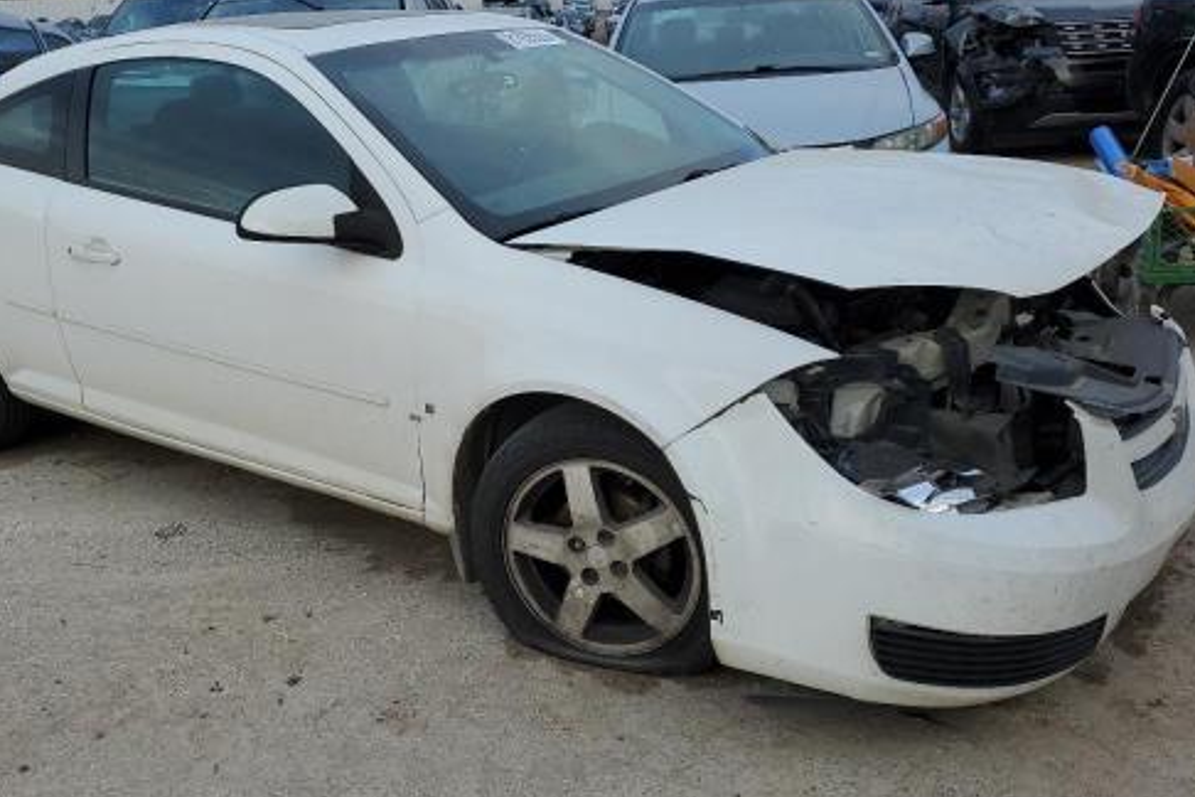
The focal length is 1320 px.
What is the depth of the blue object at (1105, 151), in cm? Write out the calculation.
Opposite edges: (1096, 125), (1121, 177)
True span: about 24.0 cm
Span in the image = sqrt((1121 - 1096)^2 + (177 - 125)^2) = 58 px
Depth = focal length * true span / span in the image = 1320 * 24.0 / 58 = 546.2 cm
